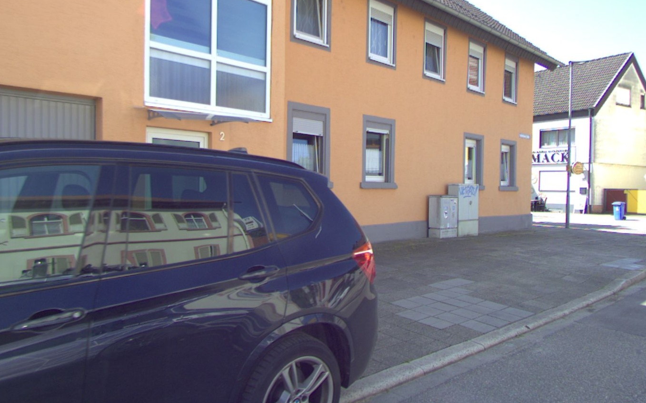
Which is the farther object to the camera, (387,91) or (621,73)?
(621,73)

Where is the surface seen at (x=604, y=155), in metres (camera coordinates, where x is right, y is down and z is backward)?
(17.65, -2.83, -31.20)

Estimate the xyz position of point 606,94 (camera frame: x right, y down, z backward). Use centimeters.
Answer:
(1769, -646, -3097)

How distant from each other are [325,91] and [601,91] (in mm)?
28099

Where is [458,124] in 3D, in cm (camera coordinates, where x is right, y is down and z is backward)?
(389, -216, -1394)

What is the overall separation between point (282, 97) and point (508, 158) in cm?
1070

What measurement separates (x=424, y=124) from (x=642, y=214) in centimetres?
2228

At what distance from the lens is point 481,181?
49.7 feet

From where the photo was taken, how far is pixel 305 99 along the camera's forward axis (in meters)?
9.57

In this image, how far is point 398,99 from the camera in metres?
11.8

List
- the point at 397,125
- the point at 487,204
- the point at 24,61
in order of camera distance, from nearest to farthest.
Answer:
the point at 24,61 < the point at 397,125 < the point at 487,204

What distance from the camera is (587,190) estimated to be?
102 feet

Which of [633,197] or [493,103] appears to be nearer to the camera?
[493,103]

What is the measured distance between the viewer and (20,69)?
4.95m

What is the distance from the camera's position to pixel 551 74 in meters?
36.7

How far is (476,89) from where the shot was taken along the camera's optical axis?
47.9 feet

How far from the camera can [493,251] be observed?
1016 cm

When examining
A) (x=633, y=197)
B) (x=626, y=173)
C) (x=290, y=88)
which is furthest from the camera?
(x=626, y=173)

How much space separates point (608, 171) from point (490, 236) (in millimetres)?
23327

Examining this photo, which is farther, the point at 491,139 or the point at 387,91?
the point at 491,139

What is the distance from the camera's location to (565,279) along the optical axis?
7860mm

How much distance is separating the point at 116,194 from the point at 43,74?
13.4 ft

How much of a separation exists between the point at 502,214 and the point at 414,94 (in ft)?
19.5
